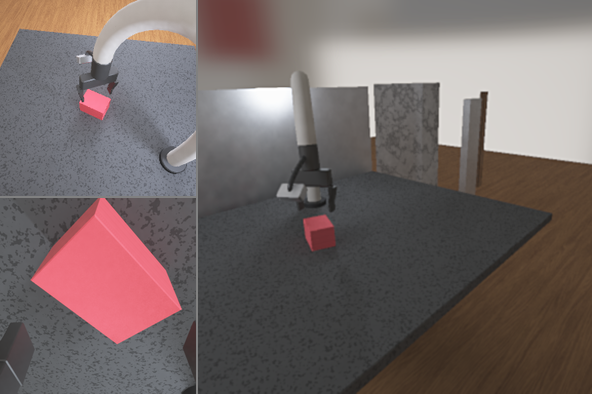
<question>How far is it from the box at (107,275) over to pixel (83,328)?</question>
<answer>14.7 cm</answer>
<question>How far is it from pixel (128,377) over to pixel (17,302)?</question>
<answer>22.7 cm</answer>
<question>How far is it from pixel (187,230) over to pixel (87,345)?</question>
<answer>20.3 cm</answer>
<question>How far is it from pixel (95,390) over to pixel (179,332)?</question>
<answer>21.6 cm</answer>
